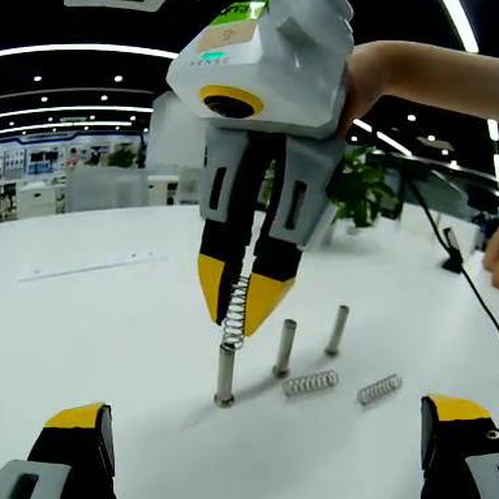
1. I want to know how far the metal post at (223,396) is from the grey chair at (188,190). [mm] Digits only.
2939
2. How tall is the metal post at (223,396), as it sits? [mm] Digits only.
59
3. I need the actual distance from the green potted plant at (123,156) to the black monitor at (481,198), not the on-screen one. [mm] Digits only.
5748
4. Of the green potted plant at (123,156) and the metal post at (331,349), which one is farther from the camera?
green potted plant
